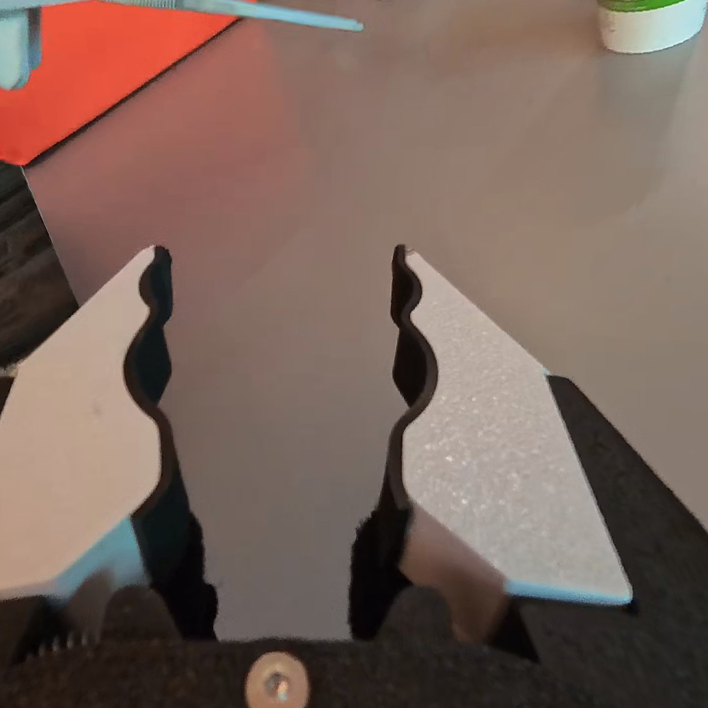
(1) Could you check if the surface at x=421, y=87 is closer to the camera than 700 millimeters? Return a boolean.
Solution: True
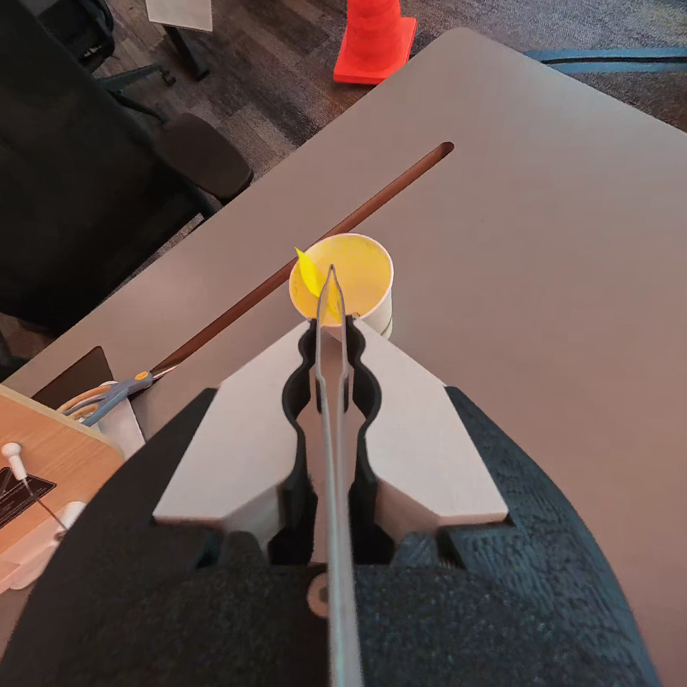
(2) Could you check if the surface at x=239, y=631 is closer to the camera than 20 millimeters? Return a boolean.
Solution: False
